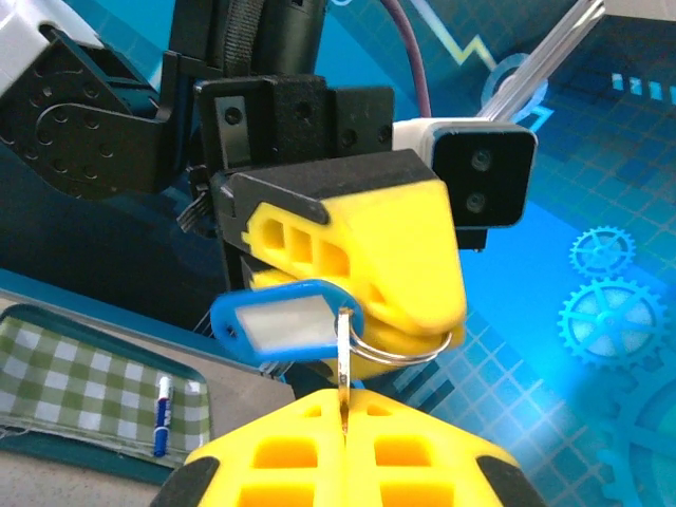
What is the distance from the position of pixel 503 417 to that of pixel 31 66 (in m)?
0.619

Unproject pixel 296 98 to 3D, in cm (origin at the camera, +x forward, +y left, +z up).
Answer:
(13.6, 1.4, 5.2)

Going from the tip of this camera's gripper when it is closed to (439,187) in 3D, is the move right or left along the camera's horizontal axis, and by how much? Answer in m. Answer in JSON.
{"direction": "right", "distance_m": 0.024}

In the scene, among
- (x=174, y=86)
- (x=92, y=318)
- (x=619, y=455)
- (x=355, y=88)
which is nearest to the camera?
(x=355, y=88)

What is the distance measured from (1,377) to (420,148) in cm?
55.6

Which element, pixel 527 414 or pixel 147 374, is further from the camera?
pixel 147 374

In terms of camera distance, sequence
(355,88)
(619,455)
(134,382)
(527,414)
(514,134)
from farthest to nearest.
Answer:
(134,382), (527,414), (619,455), (514,134), (355,88)

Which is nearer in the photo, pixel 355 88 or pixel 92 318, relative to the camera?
pixel 355 88

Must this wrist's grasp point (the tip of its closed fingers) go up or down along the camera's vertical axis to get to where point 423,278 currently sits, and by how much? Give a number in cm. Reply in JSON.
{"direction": "up", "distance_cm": 3.0}

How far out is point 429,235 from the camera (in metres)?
0.098

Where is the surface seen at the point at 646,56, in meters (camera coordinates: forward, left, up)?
(0.646, -0.485, 0.318)

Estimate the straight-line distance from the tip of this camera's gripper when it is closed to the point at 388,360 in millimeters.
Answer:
15

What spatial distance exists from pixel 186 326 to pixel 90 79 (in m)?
0.698

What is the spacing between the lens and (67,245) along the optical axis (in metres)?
0.647

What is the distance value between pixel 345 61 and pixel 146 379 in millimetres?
580

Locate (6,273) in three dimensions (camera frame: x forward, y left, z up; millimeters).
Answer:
(632, 514, -24)

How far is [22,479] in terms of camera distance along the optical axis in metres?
0.423

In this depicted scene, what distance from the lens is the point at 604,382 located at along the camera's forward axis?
1.671ft

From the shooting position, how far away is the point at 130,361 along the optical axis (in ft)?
2.062

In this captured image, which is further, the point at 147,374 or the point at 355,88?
the point at 147,374

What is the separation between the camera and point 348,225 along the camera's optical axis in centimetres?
9.2

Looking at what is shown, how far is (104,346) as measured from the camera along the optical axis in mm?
613

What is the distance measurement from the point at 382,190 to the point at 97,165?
0.152 meters

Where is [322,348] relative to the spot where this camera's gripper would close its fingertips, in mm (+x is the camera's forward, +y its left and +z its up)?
(20, 6, 10)

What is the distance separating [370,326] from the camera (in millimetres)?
98

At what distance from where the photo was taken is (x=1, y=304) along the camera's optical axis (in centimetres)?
56.9

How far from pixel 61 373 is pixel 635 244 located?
78.0 cm
